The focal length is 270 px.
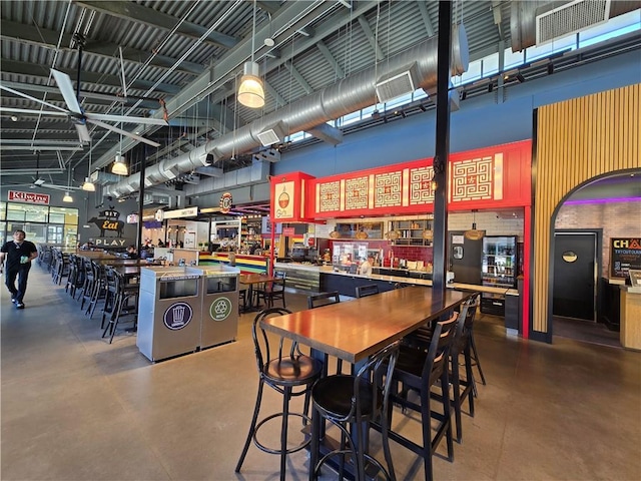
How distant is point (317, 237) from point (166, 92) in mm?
6643

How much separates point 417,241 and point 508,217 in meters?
2.66

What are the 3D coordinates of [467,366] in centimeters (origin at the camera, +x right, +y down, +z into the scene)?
(133, 114, 246)

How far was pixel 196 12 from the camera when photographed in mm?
4176

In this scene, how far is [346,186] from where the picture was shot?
7246 millimetres

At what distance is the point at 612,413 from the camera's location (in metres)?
2.53

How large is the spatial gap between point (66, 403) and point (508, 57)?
27.0 feet

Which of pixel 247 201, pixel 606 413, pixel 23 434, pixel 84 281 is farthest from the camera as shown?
pixel 247 201

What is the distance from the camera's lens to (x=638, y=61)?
4641mm

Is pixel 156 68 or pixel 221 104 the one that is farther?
pixel 221 104

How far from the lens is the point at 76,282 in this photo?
21.6 ft

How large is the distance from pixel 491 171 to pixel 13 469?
6.74 metres

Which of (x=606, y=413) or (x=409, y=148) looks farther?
(x=409, y=148)

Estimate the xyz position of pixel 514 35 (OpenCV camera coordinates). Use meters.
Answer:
(2.33, -2.46, 3.25)

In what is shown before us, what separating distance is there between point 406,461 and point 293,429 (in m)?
0.88

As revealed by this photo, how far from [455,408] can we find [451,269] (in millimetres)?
5948

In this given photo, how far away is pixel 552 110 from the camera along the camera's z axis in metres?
4.61

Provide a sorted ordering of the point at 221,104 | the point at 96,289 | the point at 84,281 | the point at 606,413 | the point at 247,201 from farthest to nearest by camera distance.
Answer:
the point at 247,201, the point at 221,104, the point at 84,281, the point at 96,289, the point at 606,413

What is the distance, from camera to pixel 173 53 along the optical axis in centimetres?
521

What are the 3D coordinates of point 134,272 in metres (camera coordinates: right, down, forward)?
(-3.25, 0.55, 4.73)

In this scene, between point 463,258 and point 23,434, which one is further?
point 463,258

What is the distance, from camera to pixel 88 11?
402 centimetres

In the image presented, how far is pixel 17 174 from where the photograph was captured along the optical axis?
1413cm
